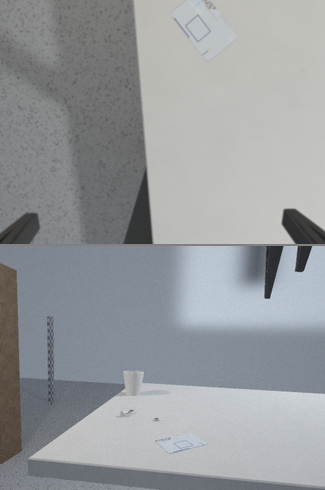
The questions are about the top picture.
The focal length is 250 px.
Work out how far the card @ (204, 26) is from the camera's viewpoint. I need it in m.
0.349 m
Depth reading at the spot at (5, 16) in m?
1.129 m
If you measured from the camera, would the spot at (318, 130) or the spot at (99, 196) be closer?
the spot at (318, 130)
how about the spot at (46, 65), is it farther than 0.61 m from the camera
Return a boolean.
true
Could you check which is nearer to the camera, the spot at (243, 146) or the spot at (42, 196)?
the spot at (243, 146)
